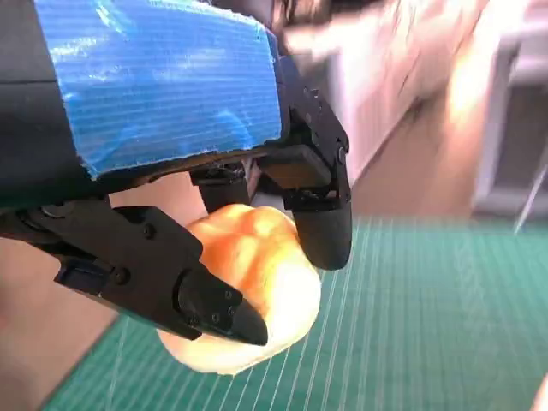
the surface at (354, 254) observed depth: 28 cm
the surface at (483, 309) z distance from camera: 22 cm
lens-to-surface at (460, 275) distance: 24 cm
measured depth of the surface at (98, 379): 22 cm
measured depth of the surface at (100, 336): 26 cm
